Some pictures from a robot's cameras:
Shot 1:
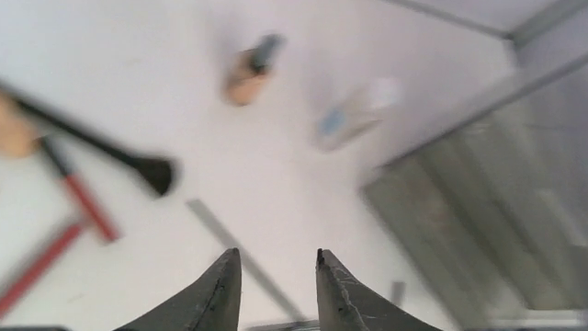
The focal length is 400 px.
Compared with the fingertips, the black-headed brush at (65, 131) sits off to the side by 18 centimeters to the left.
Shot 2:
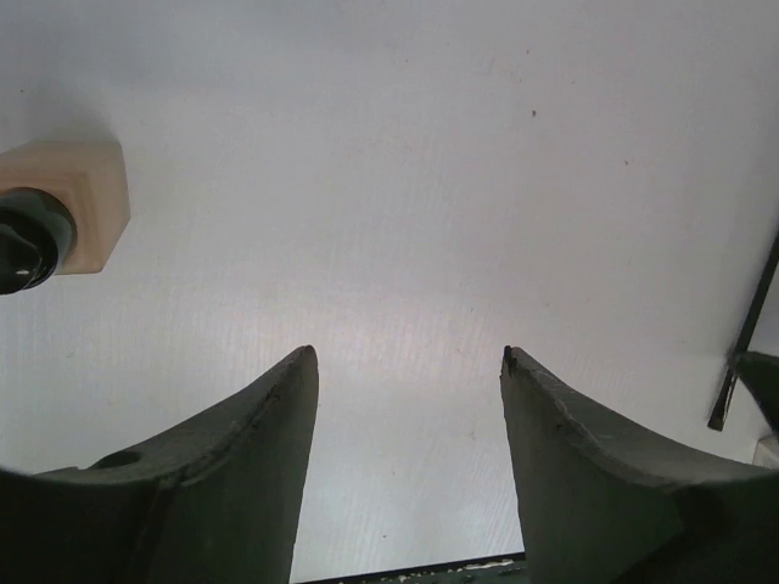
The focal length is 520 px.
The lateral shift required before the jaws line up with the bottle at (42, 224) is 9 centimeters to the left.
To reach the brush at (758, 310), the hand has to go right.
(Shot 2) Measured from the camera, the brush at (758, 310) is 37 centimeters away.
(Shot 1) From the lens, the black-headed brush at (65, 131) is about 33 centimeters away.
